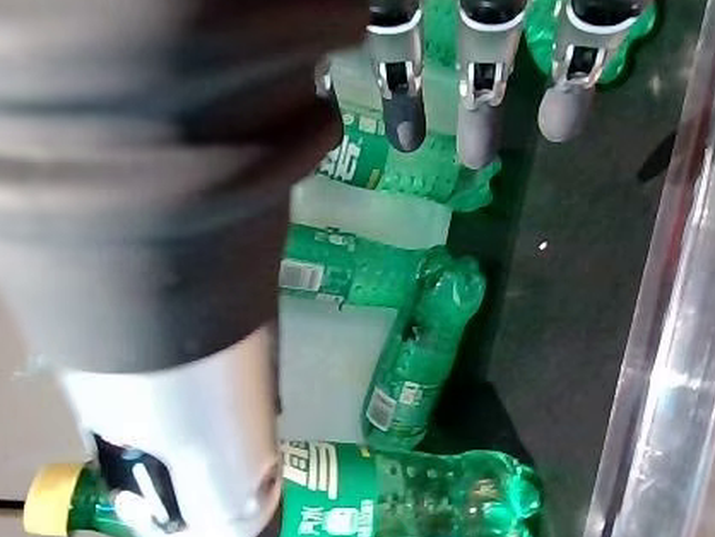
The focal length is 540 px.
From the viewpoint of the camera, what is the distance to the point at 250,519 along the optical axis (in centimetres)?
10.2

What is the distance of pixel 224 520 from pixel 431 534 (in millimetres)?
221

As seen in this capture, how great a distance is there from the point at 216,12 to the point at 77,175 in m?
0.02

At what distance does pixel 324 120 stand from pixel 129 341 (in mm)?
36

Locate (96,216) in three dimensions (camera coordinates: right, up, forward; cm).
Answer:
(-2.6, 0.5, 5.6)

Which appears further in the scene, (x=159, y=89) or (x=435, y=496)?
(x=435, y=496)

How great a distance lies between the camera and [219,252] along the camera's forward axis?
6.4cm

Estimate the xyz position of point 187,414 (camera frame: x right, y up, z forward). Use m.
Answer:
(-0.024, -0.021, 0.079)

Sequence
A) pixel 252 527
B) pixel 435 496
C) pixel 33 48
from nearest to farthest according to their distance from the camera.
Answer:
pixel 33 48 < pixel 252 527 < pixel 435 496

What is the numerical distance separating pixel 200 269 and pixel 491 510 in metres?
0.29

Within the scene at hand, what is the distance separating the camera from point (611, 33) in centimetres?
12.6

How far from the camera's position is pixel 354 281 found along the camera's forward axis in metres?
0.44

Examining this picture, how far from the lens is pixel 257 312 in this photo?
75 millimetres

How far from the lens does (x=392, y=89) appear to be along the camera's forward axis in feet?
0.57

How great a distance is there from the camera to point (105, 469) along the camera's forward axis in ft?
0.29

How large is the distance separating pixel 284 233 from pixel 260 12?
0.091 ft

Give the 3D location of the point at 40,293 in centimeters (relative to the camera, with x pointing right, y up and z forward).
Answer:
(-3.5, -0.3, 6.4)

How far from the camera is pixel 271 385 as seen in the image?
0.287 feet

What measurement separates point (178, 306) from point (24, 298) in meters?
0.02

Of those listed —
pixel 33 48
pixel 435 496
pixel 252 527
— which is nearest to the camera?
pixel 33 48

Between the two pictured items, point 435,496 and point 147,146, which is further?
point 435,496

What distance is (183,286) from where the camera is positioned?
0.212 feet
